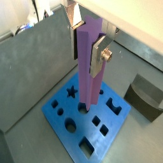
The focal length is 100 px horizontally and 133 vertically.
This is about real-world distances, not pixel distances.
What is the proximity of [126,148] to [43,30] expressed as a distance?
46.2cm

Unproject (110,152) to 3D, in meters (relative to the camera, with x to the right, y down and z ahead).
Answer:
(0.102, 0.174, 0.326)

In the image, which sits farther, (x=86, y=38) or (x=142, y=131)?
(x=142, y=131)

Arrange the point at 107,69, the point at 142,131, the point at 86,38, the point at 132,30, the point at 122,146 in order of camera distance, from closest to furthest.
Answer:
the point at 132,30 → the point at 86,38 → the point at 122,146 → the point at 142,131 → the point at 107,69

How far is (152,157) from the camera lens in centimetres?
31.8

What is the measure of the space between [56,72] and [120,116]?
0.961 ft

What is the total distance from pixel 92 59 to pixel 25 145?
347mm

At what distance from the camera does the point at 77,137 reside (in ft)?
0.99

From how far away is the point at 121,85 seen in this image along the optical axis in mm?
452

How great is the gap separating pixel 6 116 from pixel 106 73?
43.1 cm

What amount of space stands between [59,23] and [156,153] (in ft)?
1.72

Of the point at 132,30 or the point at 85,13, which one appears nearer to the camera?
the point at 132,30

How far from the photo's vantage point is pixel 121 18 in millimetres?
70

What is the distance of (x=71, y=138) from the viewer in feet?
0.99

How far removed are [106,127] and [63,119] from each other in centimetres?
14.0

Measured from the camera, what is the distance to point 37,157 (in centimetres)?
32.2

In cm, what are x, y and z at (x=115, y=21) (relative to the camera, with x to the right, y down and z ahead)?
(2.7, -3.4, 7.4)

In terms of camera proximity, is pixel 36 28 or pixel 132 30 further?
pixel 36 28

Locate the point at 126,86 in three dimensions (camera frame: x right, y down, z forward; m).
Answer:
(0.212, 0.014, 0.449)

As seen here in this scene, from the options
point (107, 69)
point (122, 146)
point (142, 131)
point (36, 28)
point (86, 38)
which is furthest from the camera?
point (107, 69)

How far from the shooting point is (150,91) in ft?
1.36

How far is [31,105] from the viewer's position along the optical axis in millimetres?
398

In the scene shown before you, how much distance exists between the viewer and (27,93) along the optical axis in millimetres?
389
